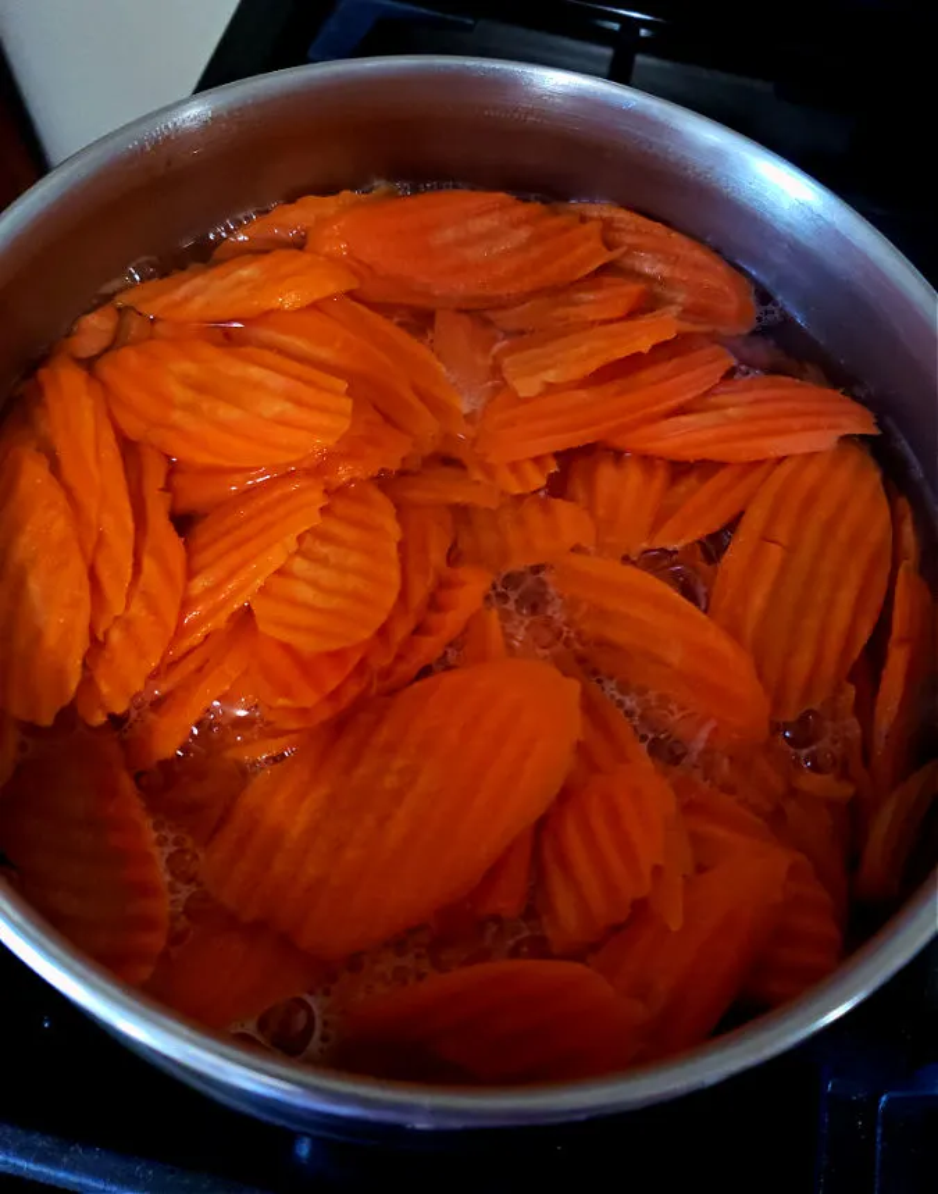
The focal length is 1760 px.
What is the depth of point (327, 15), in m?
0.422
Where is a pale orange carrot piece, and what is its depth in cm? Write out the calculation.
Location: (396, 808)
Edge pixels: (229, 908), (574, 694)
Size in pixels = sqrt((574 - 229)^2 + (908 - 694)^2) = 406 px
True size: about 7.8 cm
Distance from the camera = focal length * true size / size in pixels = 1760 * 7.8 / 406 = 33.8 cm
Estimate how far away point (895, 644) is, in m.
0.364
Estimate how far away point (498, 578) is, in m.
0.372
